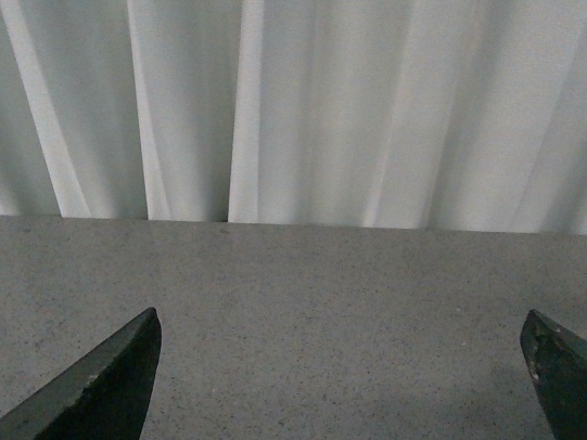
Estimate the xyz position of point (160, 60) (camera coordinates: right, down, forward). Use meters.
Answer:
(-0.161, -0.193, 0.529)

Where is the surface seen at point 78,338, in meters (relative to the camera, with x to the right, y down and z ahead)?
(-0.228, 0.126, 0.454)

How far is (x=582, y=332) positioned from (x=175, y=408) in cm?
44.7

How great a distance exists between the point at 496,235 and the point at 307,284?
12.85 inches

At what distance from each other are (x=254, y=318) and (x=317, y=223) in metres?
0.242

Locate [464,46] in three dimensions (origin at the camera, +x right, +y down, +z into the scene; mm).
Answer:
(210, -213, 533)

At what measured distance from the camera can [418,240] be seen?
2.150 ft

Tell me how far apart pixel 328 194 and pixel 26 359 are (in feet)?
1.428

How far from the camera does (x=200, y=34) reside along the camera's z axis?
54.6 centimetres

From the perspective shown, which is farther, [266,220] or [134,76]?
[266,220]

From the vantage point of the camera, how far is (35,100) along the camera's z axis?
0.558 m

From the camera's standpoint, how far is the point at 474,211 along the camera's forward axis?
2.175 feet

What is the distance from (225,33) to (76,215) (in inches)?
14.27

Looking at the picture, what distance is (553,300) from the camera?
53.1 cm

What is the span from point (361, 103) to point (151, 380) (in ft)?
1.777

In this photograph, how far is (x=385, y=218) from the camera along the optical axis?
2.207 ft

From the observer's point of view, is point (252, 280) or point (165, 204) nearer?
point (252, 280)

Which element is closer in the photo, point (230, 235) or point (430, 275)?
point (430, 275)

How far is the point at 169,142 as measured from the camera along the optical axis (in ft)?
1.944

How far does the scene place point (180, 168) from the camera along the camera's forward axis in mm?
620

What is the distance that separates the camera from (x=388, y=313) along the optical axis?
50.5cm
